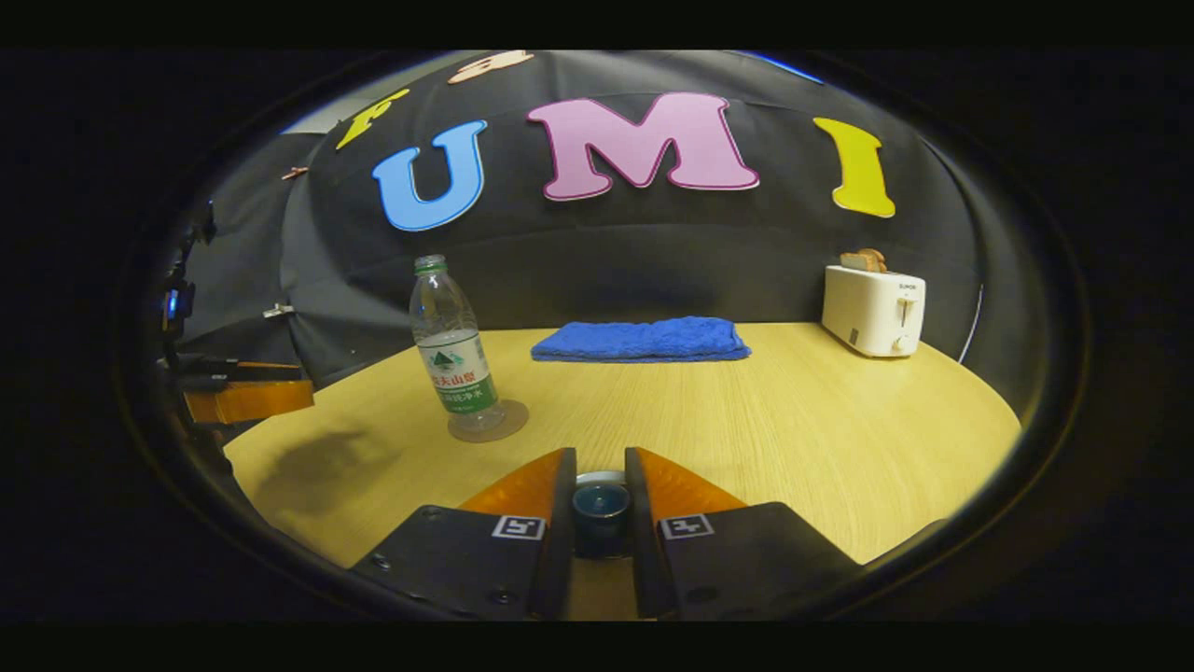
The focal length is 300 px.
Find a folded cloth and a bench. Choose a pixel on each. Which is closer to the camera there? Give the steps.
Folded cloth: pixel (642, 339), depth ≈ 51.6 cm
Bench: pixel (793, 420), depth ≈ 25.6 cm
Comparison: 25.6 < 51.6
Closer to the camera: bench
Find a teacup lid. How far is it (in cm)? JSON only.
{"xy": [602, 501], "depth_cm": 10.2}
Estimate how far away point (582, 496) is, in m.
0.104
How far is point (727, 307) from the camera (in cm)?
55.6
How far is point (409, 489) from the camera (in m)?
0.214
